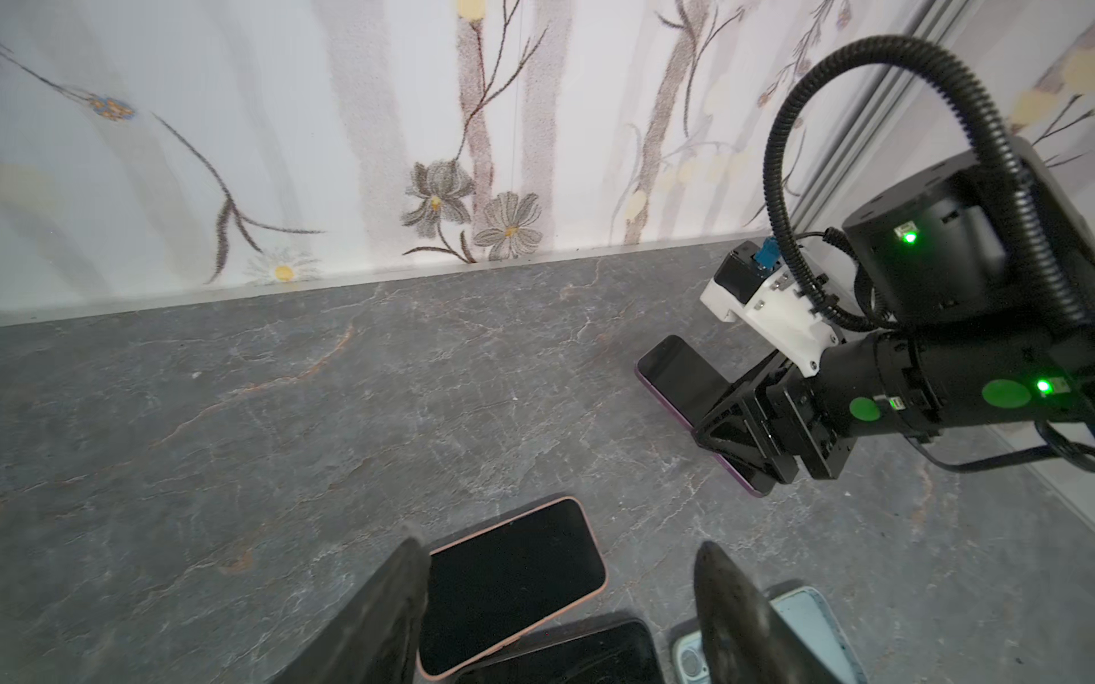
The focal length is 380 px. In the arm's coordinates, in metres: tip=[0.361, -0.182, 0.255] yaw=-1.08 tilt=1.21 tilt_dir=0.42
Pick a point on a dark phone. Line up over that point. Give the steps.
Dark phone: at (515, 573)
Where the gripper would land: (494, 656)
Error right in the picture ≈ 0.012 m
Error up in the picture ≈ 0.048 m
Picture right, in the arm's axes = (cos(yaw), sin(yaw)) = (cos(-1.08), sin(-1.08)) = (0.471, -0.882)
Picture up, in the arm's axes = (-sin(yaw), cos(yaw)) = (0.882, 0.471)
Move = error right * picture right + error up * picture up = 0.012 * (0.471, -0.882) + 0.048 * (0.882, 0.471) = (0.048, 0.012) m
New position = tip + move = (0.361, -0.182) + (0.048, 0.012) = (0.409, -0.170) m
Length of the move = sqrt(0.048^2 + 0.012^2) = 0.049 m
Lined up already (within 0.02 m)? 0.049 >= 0.02, so no
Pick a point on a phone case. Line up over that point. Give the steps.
Phone case: at (507, 521)
Where the gripper would land: (494, 656)
Error right in the picture ≈ 0.003 m
Error up in the picture ≈ 0.084 m
Picture right, in the arm's axes = (cos(yaw), sin(yaw)) = (cos(-1.08), sin(-1.08)) = (0.471, -0.882)
Picture up, in the arm's axes = (-sin(yaw), cos(yaw)) = (0.882, 0.471)
Move = error right * picture right + error up * picture up = 0.003 * (0.471, -0.882) + 0.084 * (0.882, 0.471) = (0.076, 0.037) m
New position = tip + move = (0.361, -0.182) + (0.076, 0.037) = (0.437, -0.145) m
Length of the move = sqrt(0.076^2 + 0.037^2) = 0.085 m
Lined up already (within 0.02 m)? 0.085 >= 0.02, so no
